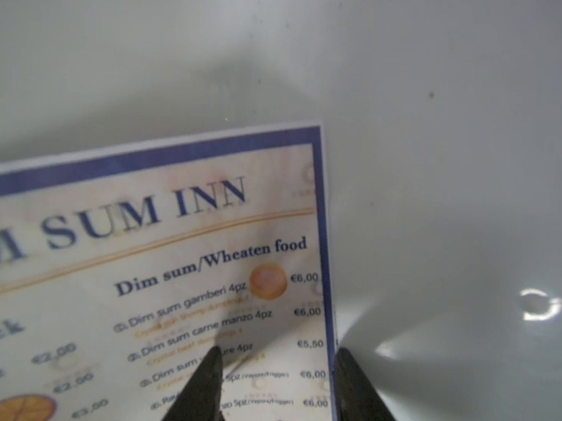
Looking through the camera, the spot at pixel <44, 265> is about 6.6cm away.
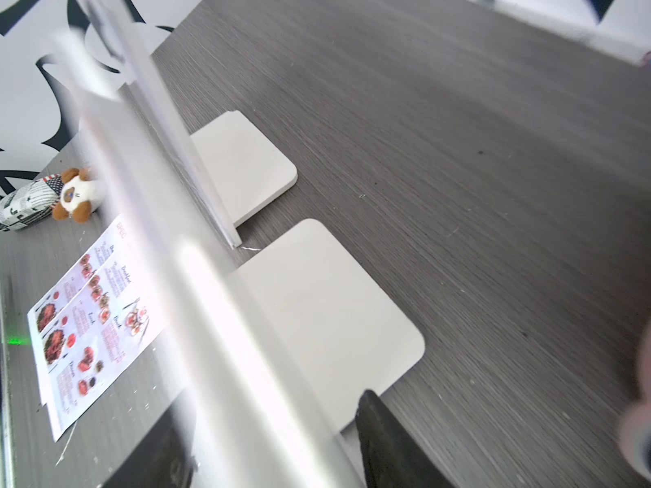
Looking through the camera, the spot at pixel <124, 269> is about 31.0cm away.
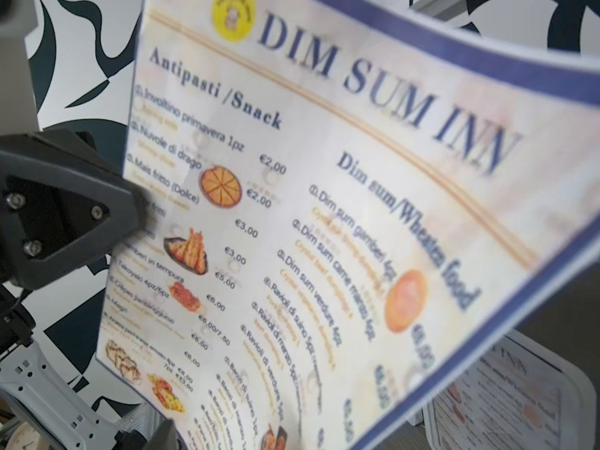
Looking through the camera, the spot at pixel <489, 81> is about 6.9cm away.
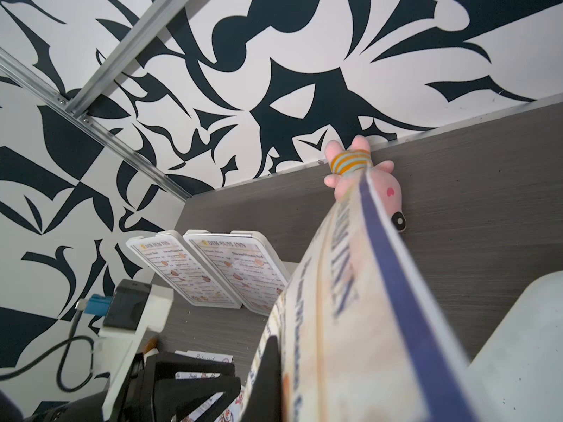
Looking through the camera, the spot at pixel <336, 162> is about 47.8cm away.
